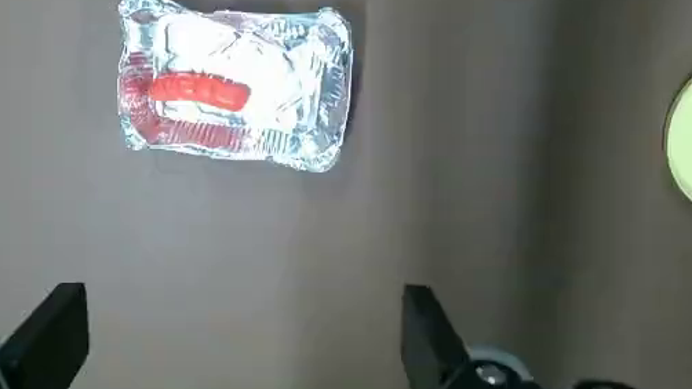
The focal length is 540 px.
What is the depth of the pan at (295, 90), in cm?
52.6
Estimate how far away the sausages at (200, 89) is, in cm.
55.1
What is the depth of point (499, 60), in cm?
54.4
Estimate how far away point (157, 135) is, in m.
0.537
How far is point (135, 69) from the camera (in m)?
0.533
